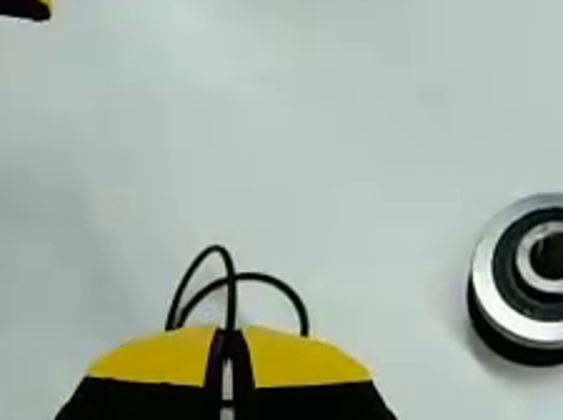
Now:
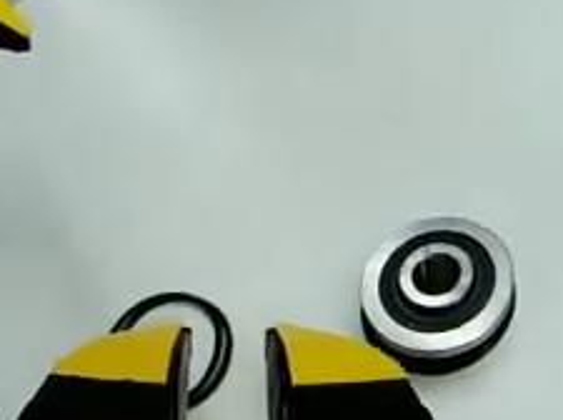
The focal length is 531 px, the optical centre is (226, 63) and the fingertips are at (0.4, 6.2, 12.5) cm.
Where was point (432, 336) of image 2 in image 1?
[550, 325]
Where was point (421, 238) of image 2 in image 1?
[536, 215]
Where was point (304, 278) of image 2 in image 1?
[392, 258]
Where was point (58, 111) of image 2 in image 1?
[97, 80]
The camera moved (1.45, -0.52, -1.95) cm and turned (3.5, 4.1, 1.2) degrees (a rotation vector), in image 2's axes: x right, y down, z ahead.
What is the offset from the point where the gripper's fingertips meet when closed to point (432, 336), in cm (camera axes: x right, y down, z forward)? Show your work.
In image 1: (550, 325)
Lens distortion: too large to triangulate
Estimated depth ≈ 10.9 cm
Right of the camera ≈ 5.0 cm
Down from the camera ≈ 6.6 cm
From the fingertips = (right, down, depth) - fingertips = (5.0, 6.6, 10.9) - (0.4, 6.2, 12.5) = (4.6, 0.4, -1.6) cm
Between the fingers? maybe
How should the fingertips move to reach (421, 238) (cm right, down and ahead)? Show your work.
In image 1: (536, 215)
Lens distortion: too large to triangulate
Estimated depth ≈ 13.1 cm
Right of the camera ≈ 5.3 cm
Down from the camera ≈ 4.7 cm
From the fingertips = (right, down, depth) - fingertips = (5.3, 4.7, 13.1) - (0.4, 6.2, 12.5) = (4.9, -1.5, 0.6) cm
Between the fingers? maybe
